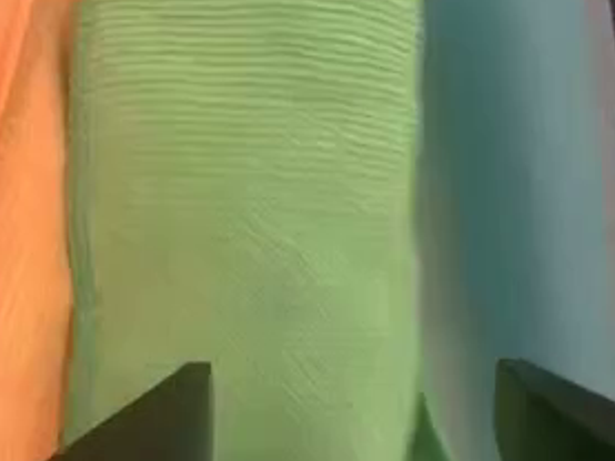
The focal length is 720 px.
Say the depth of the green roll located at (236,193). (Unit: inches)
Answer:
5.8 in.
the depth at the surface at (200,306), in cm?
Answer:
14.2 cm.
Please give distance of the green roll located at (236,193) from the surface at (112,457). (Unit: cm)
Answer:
8.1 cm.
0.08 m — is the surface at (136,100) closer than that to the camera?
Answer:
No.
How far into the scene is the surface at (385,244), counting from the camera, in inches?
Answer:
6.1 in.
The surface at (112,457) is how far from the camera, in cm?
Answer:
7.1 cm.
